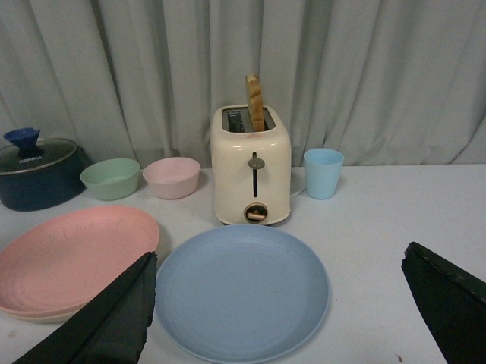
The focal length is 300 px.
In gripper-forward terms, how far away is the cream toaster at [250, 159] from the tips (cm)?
32.8
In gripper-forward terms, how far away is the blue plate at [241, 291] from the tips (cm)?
20.3
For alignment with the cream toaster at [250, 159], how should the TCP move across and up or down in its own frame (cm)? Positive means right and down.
(0.2, 12.0)
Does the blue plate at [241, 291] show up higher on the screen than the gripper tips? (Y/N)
N
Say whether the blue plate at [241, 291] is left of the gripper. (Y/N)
Y
